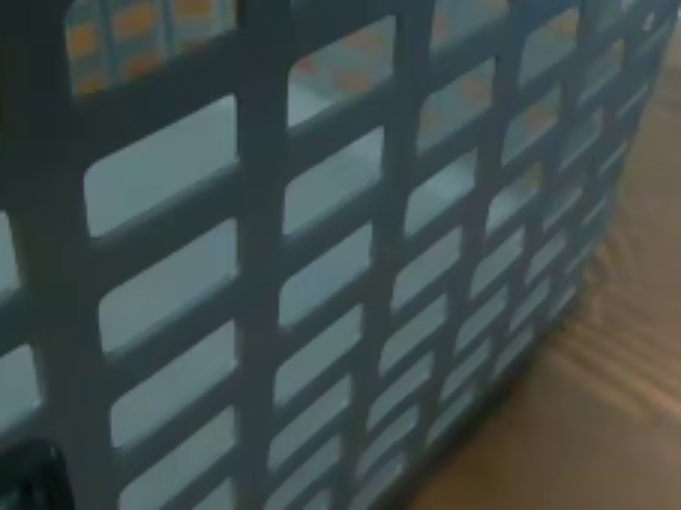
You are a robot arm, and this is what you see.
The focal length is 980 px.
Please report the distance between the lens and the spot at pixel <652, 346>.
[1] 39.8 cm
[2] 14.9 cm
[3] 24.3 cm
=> [1]
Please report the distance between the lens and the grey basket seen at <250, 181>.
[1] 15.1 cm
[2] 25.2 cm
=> [1]
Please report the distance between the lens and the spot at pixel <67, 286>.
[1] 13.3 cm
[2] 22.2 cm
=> [1]
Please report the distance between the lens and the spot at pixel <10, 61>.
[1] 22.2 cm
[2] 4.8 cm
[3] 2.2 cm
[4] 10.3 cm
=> [4]
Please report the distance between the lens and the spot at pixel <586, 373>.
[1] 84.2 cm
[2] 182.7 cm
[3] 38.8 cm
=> [3]
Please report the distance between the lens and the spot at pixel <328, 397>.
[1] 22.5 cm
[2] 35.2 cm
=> [1]
